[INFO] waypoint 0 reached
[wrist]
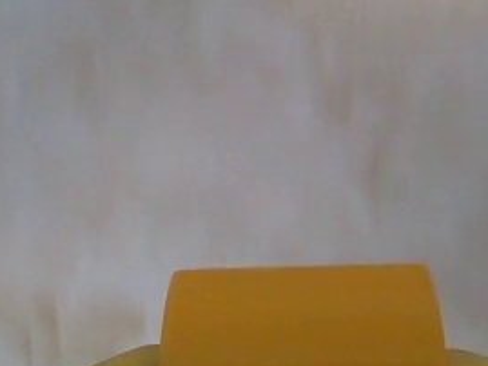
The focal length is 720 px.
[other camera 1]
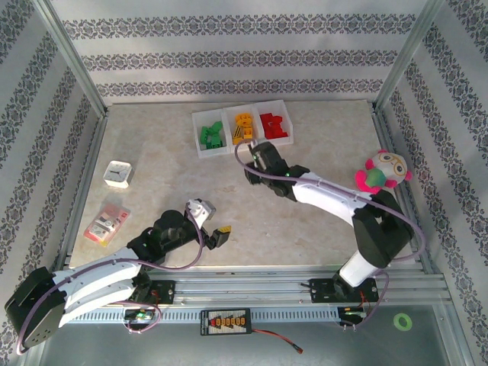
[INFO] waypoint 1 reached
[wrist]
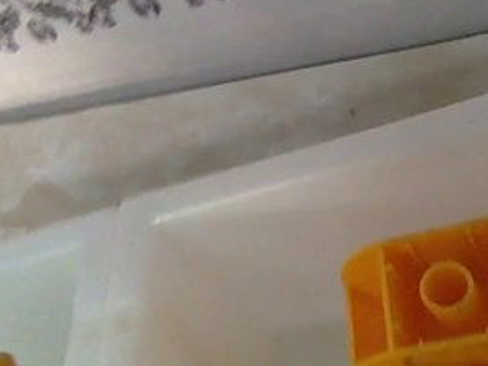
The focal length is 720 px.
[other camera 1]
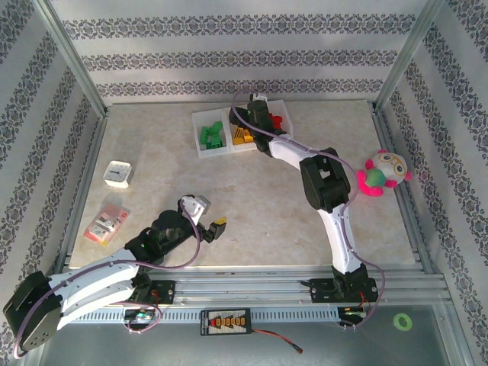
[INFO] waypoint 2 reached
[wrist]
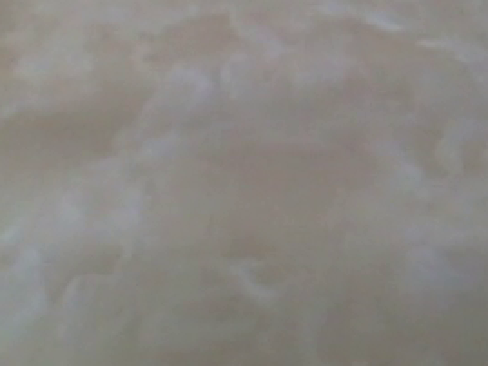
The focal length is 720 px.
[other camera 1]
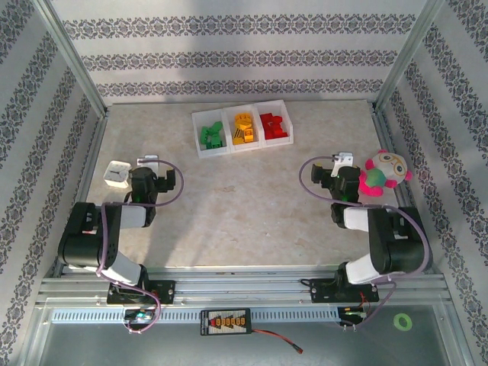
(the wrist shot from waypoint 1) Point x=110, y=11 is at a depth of 0.316m.
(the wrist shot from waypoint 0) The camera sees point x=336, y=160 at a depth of 0.232m.
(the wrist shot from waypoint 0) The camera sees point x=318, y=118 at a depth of 0.237m.
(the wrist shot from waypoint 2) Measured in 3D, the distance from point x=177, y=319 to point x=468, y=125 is 0.115m.
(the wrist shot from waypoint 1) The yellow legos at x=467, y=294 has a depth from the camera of 0.172m.
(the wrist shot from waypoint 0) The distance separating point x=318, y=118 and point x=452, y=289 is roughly 0.069m.
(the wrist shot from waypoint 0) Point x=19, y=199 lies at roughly 0.248m from the camera.
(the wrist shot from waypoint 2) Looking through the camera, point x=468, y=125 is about 0.236m away.
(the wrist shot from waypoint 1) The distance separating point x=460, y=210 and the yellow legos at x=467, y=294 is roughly 0.020m.
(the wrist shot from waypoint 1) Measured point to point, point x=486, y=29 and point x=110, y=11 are 0.163m apart.
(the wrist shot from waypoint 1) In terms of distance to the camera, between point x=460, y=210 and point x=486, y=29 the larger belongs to point x=486, y=29.
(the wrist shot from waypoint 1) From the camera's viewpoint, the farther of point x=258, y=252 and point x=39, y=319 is point x=39, y=319.
